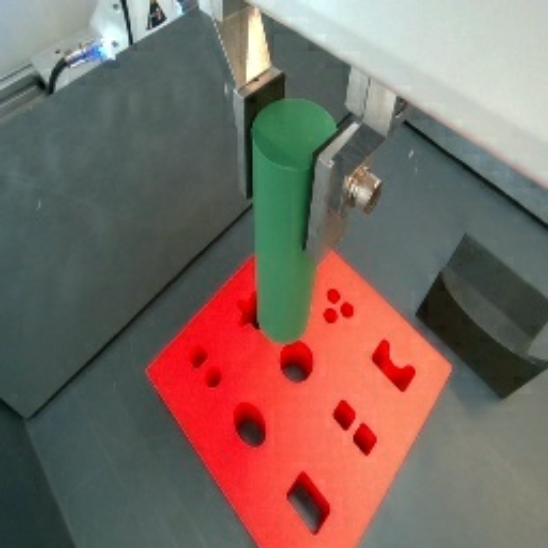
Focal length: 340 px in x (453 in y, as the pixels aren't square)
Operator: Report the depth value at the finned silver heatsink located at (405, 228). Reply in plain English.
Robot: I can't tell, because I don't see any finned silver heatsink.
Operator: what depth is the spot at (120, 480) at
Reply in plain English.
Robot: It's about 0.351 m away.
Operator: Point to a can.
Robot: This photo doesn't show any can.
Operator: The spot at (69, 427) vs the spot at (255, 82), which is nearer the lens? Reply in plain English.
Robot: the spot at (255, 82)
